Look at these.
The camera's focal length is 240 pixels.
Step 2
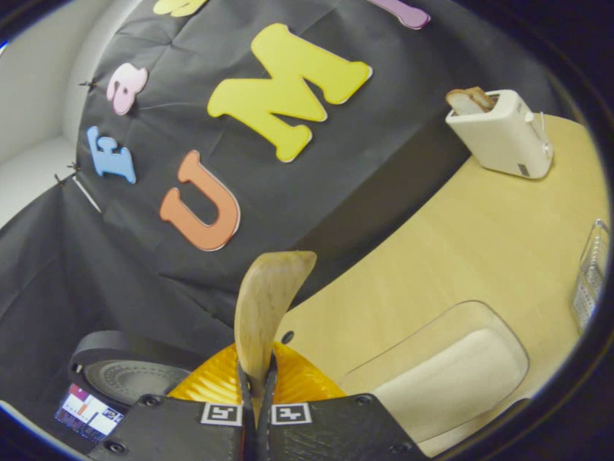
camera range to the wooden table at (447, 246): 463 millimeters
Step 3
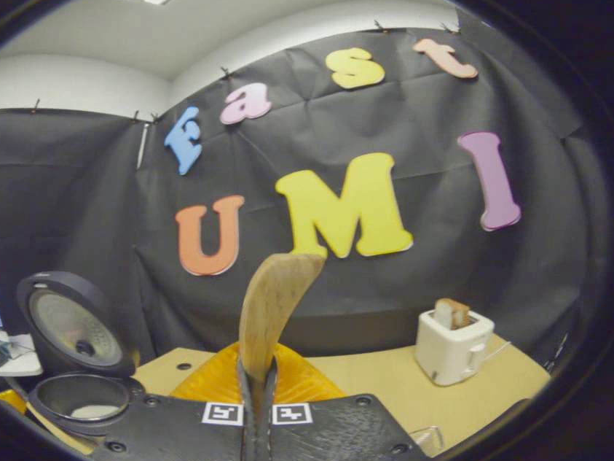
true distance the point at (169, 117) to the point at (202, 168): 566 millimeters
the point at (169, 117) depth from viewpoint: 1059 millimeters
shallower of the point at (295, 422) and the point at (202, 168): the point at (295, 422)
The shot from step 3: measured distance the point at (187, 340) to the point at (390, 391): 857 millimeters
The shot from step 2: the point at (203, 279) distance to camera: 873 millimeters
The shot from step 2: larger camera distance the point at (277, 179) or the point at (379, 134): the point at (277, 179)
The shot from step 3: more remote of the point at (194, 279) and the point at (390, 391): the point at (194, 279)
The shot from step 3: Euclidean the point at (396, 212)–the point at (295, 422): 629 millimeters
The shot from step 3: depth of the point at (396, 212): 620 millimeters
